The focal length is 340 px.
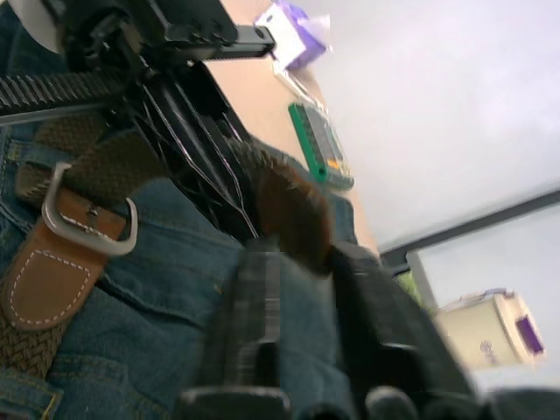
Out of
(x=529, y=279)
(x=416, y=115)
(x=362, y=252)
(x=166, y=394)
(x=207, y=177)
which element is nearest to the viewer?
(x=362, y=252)

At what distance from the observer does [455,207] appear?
76.7 cm

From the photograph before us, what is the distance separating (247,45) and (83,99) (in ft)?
0.227

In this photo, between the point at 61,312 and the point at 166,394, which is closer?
the point at 61,312

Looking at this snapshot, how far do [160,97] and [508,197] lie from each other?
31.27 inches

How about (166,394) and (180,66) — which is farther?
(166,394)

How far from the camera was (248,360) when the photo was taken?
61 millimetres

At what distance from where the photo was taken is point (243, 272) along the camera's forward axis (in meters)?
0.081

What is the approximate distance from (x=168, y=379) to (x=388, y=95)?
82.7 centimetres

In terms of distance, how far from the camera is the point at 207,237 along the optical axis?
291 millimetres

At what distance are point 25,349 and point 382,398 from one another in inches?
6.57

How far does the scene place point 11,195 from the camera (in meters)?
0.179

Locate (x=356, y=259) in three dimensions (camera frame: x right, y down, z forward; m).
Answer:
(0.019, 0.012, 0.089)

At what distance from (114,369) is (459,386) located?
7.27 inches

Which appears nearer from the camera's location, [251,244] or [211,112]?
[251,244]

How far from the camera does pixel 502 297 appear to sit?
0.420 m

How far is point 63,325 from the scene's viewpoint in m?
0.171

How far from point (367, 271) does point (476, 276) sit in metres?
0.757

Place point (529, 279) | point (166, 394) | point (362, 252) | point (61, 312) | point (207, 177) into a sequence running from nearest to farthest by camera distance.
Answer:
point (362, 252)
point (207, 177)
point (61, 312)
point (166, 394)
point (529, 279)

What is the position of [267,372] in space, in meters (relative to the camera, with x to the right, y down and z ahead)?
(-0.003, 0.028, 0.061)

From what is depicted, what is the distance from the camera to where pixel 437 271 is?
75.6 cm

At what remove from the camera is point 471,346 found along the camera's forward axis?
41.8 cm

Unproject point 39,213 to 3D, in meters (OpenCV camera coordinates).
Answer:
(-0.131, 0.000, 0.183)
